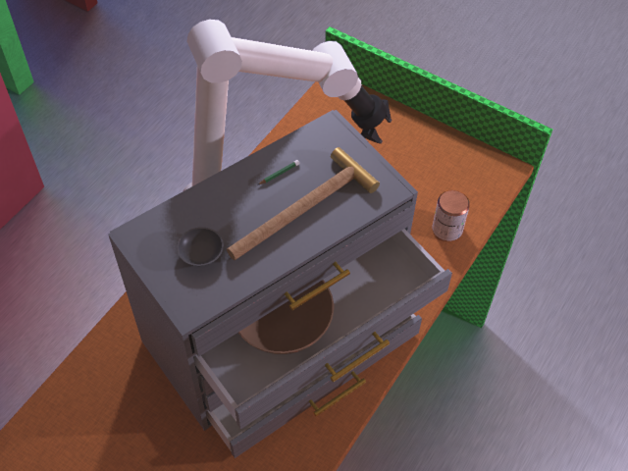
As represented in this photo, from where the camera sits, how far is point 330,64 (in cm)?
182.0

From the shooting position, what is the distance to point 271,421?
1780 millimetres

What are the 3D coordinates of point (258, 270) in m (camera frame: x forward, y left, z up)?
(1.575, 0.098, -0.062)

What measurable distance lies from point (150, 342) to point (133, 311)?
0.257 feet

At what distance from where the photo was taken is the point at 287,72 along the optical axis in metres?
1.752

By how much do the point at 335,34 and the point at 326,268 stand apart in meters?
0.907

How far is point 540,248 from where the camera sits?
10.271ft

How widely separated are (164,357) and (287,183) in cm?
44.4

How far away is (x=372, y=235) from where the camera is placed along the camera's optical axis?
1660 millimetres

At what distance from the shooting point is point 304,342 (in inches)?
65.06

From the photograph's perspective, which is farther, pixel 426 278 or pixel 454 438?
pixel 454 438

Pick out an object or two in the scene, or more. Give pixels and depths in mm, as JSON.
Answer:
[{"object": "bowl", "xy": [200, 246], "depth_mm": 1596}, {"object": "can", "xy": [450, 215], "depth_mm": 2032}]

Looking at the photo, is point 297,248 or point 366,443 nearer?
point 297,248

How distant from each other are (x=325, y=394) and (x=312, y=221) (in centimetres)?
43.1

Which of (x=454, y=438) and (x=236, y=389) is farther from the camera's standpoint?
(x=454, y=438)

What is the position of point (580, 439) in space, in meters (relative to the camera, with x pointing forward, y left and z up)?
(2.735, -0.819, -0.626)

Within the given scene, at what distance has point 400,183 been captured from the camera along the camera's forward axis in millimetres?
1687

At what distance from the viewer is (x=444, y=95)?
225.3 cm
